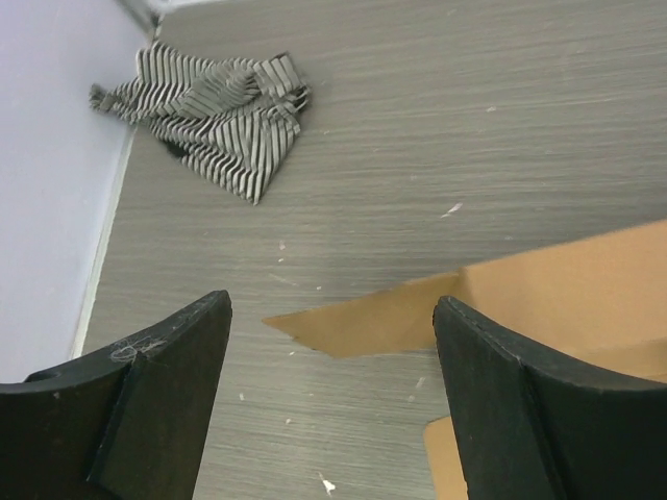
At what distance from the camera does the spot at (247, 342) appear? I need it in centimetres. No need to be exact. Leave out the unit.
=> 44
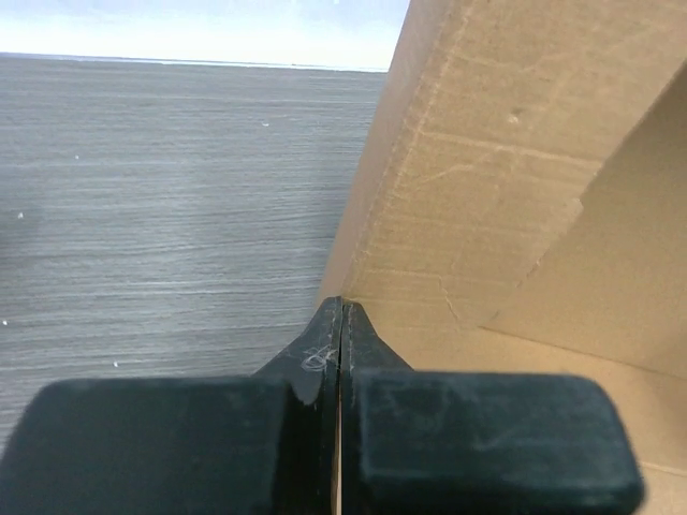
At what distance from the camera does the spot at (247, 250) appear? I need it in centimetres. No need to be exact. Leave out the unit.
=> 27
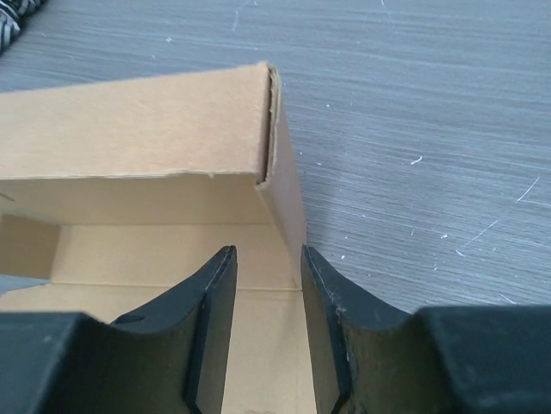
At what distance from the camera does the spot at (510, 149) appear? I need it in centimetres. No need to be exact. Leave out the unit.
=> 30
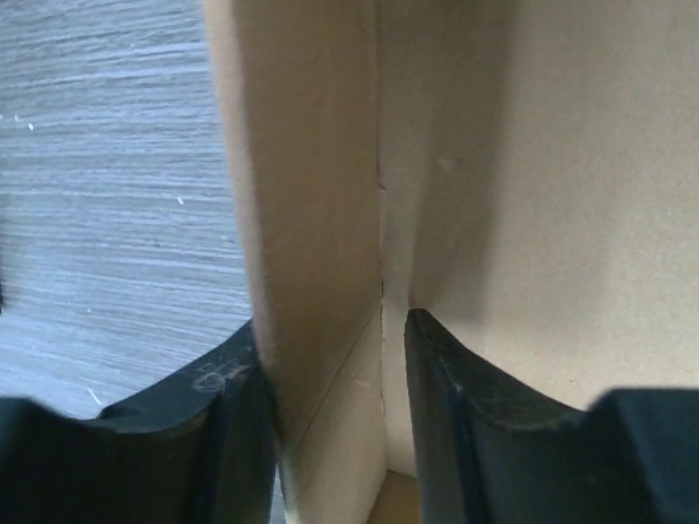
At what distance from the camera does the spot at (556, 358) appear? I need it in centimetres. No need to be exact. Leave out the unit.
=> 14
